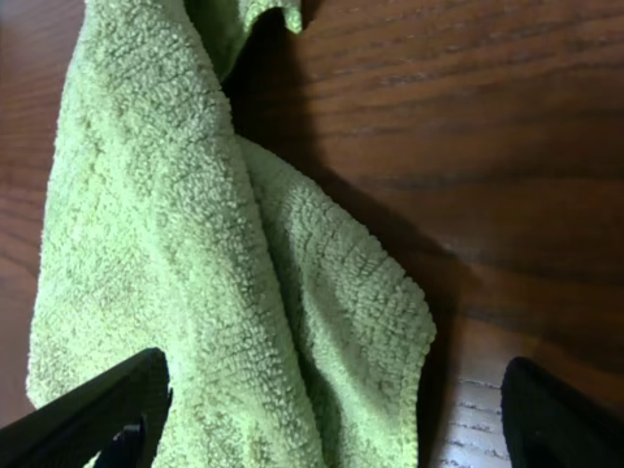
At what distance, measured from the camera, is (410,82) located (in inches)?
4.85

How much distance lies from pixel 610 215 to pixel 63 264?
0.680 ft

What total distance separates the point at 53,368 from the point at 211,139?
15.6cm

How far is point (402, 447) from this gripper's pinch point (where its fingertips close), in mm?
32

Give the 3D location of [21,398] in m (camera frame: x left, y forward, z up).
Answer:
(0.175, 0.262, -0.099)

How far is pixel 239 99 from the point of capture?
16.4 centimetres

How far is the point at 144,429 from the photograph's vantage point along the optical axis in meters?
0.086

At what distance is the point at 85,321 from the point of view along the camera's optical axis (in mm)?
191

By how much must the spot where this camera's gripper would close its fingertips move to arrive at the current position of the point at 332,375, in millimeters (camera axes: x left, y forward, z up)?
(-1, 26, -6)

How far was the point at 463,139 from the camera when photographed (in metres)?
0.113

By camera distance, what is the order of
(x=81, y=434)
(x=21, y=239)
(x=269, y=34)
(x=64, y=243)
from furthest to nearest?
(x=21, y=239) > (x=64, y=243) > (x=269, y=34) > (x=81, y=434)

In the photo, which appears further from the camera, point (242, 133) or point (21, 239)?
point (21, 239)

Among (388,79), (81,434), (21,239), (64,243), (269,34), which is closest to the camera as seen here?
(81,434)

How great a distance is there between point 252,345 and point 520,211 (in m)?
0.081

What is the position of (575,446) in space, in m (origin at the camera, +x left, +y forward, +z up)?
(-0.042, 0.065, -0.034)

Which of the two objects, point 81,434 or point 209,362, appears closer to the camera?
point 81,434

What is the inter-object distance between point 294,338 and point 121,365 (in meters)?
0.054

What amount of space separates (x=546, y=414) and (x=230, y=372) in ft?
0.277

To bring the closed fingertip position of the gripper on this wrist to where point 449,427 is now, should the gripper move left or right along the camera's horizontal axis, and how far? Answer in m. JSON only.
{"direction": "right", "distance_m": 0.033}

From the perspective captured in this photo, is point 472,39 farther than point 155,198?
No

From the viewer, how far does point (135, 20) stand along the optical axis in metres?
0.132

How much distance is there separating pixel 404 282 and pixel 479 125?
47 mm

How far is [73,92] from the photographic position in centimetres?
15.4

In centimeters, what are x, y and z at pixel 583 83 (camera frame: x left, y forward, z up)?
(-6.5, 9.7, 3.6)

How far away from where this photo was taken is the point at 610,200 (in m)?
0.093

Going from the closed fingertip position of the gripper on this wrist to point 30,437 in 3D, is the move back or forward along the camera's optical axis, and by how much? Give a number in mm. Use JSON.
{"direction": "back", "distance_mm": 35}

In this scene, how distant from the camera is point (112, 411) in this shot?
0.074 meters
